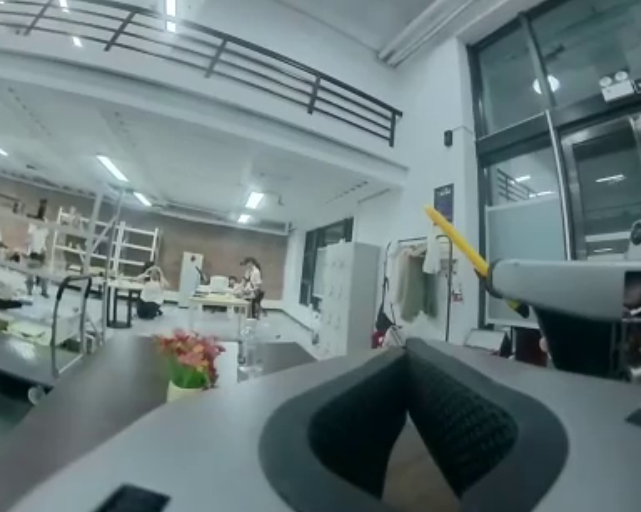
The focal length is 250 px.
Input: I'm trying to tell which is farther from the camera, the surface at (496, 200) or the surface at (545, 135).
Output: The surface at (496, 200) is more distant.
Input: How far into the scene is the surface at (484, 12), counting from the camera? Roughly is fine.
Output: The surface at (484, 12) sits about 1.8 metres away.
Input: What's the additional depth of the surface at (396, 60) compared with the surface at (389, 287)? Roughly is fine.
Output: Roughly 0.5 metres farther from the camera.
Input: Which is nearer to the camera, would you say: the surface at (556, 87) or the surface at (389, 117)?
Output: Going with the surface at (556, 87).
